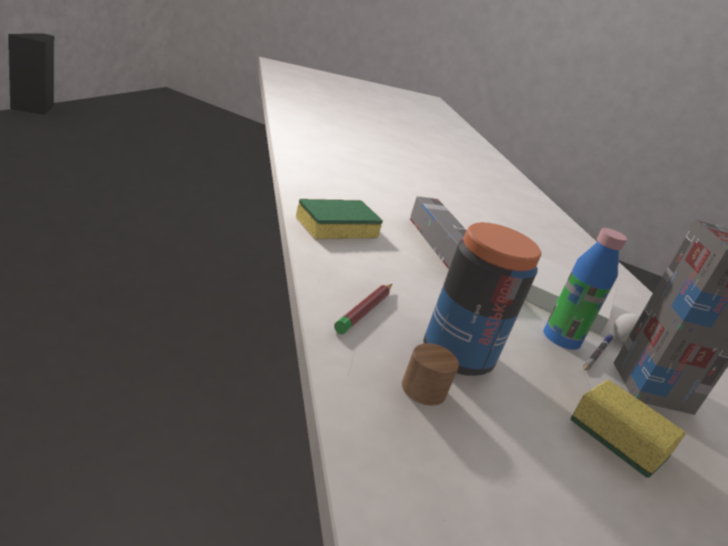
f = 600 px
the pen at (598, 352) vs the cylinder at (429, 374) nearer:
The cylinder
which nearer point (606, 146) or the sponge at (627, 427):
The sponge at (627, 427)
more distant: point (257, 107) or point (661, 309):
Point (257, 107)
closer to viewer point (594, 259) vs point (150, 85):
Point (594, 259)
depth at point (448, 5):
3.30 m
